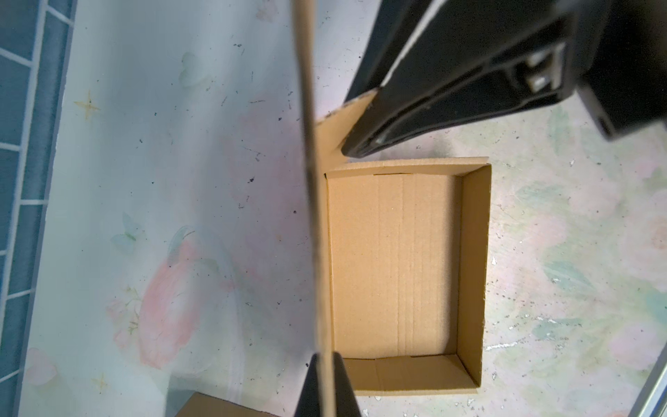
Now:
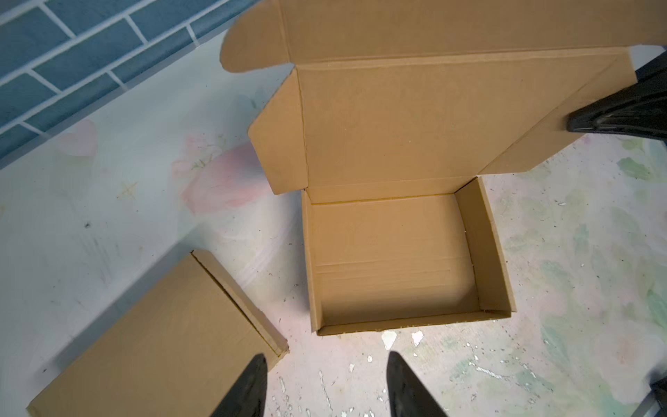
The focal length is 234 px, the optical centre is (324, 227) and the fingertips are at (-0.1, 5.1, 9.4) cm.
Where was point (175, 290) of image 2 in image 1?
out of view
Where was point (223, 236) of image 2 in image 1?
[195, 373]
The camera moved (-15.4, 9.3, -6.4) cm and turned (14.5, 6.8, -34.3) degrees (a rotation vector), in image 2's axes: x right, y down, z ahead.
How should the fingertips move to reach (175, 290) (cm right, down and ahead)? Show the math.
In image 1: out of view, so can't triangulate
Depth by eye ≈ 24.5 cm
Right of the camera ≈ -15.6 cm
Down from the camera ≈ 6.1 cm
Offset = (right, down, depth) − fingertips = (-15.6, 6.1, 24.5) − (-0.1, 5.1, 9.4) = (-15.5, 1.0, 15.1) cm
Would the fingertips close on that exact spot? no
